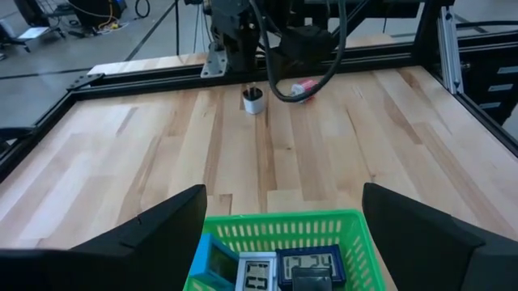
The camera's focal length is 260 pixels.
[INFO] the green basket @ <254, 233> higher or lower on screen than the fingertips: lower
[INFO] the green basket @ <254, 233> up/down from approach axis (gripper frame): down: 10.7 centimeters
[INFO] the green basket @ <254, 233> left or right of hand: left
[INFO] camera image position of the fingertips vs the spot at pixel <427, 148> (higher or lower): lower
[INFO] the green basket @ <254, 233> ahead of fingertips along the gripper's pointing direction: 11.1 centimeters
